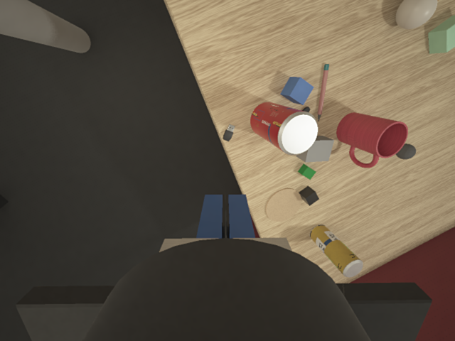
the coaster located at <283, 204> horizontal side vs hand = right
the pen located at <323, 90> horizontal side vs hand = right
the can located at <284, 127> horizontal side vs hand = right
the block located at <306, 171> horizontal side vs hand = right
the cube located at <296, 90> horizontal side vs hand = right
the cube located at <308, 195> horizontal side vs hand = right
